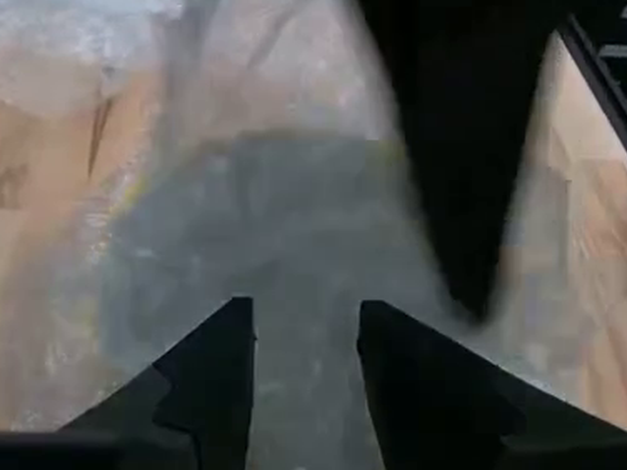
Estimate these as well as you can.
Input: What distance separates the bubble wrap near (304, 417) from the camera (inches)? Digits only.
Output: 7.1
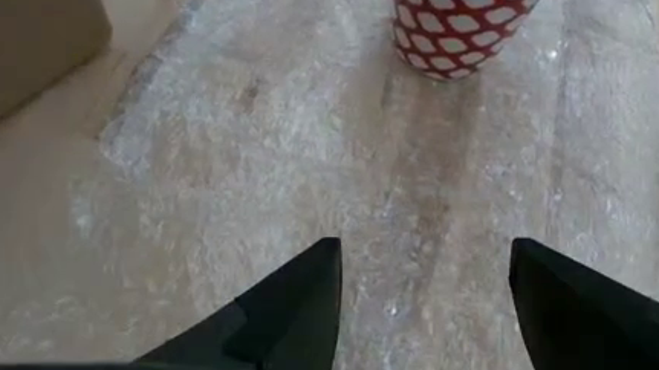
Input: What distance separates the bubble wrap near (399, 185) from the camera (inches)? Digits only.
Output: 9.7
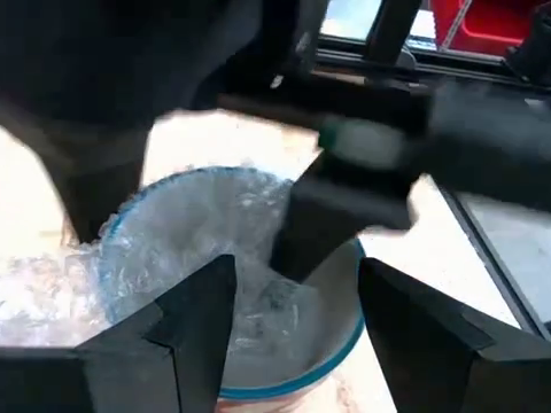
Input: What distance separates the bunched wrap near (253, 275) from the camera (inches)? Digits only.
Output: 4.5
